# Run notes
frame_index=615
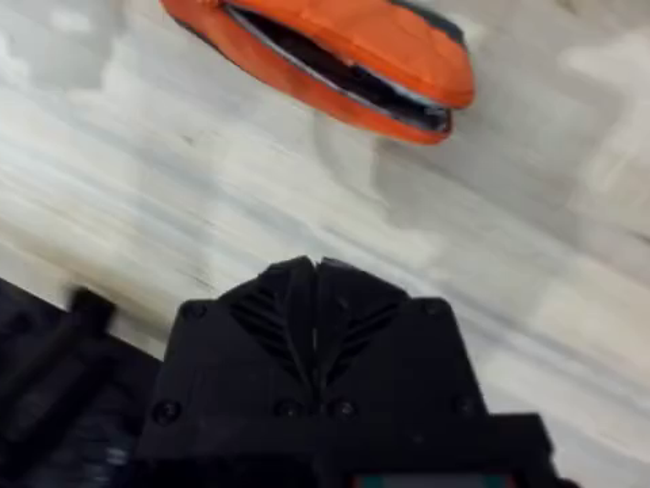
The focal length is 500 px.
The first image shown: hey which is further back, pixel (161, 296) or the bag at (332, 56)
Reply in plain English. Measured from the camera, the farther of pixel (161, 296) and the bag at (332, 56) is pixel (161, 296).
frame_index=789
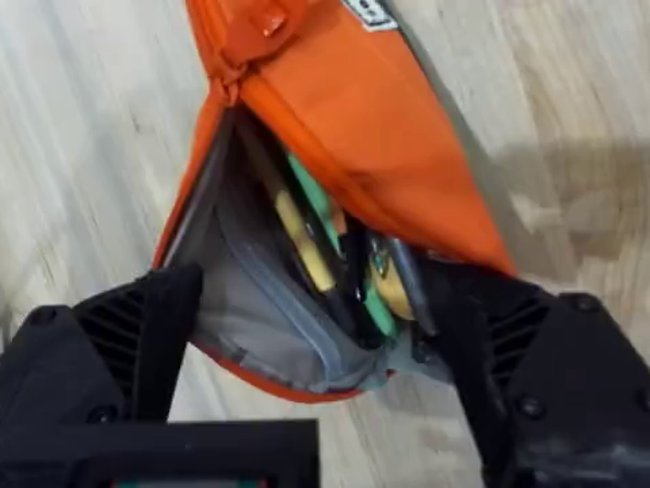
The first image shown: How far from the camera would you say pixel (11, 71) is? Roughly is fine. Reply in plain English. Along the camera's viewing axis, pixel (11, 71) is 41cm out.
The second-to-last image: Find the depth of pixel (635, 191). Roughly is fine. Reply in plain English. The range from the camera to pixel (635, 191) is 38cm.
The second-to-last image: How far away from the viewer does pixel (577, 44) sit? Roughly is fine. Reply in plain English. The distance from the camera to pixel (577, 44) is 34cm.
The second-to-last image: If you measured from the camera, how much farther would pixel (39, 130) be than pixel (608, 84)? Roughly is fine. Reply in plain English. Pixel (39, 130) is farther from the camera than pixel (608, 84) by 8cm.
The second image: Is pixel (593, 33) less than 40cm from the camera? Yes
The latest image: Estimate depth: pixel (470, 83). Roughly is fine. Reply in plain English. Pixel (470, 83) is at a depth of 23cm.
